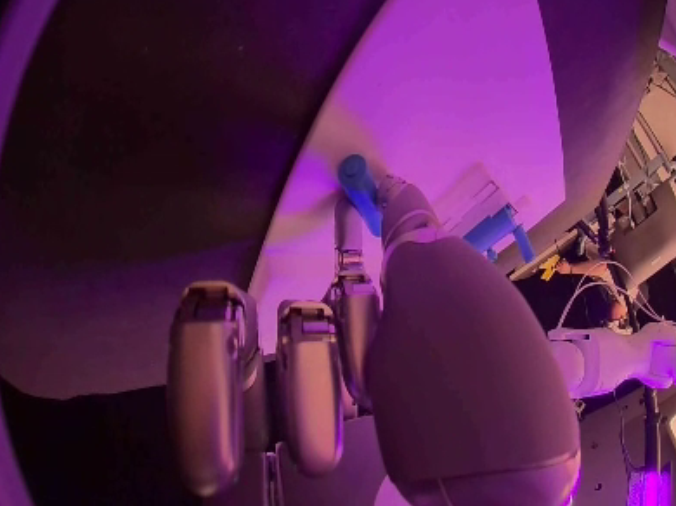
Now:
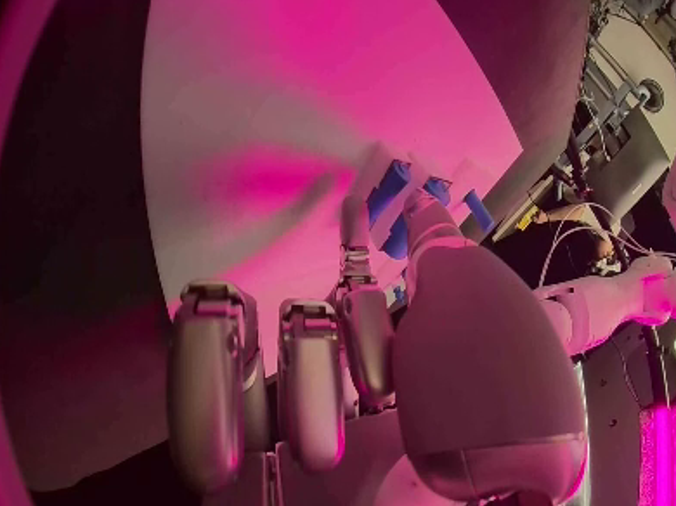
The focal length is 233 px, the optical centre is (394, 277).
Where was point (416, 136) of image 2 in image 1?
[504, 162]
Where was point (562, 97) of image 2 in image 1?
[609, 154]
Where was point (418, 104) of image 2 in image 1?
[514, 138]
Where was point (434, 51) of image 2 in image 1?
[538, 101]
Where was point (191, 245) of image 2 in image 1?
[318, 186]
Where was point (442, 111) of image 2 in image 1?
[526, 149]
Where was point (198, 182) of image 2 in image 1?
[356, 131]
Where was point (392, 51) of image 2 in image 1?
[516, 93]
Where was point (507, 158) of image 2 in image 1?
[552, 203]
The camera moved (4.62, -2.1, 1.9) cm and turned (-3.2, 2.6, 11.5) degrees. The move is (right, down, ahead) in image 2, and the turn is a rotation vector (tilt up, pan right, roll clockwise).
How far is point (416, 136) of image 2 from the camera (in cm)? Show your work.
In image 1: (504, 162)
Lens distortion: too large to triangulate
Depth: about 13.9 cm
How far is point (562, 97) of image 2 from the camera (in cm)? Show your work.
In image 1: (609, 154)
Lens distortion: too large to triangulate
Depth: about 24.5 cm
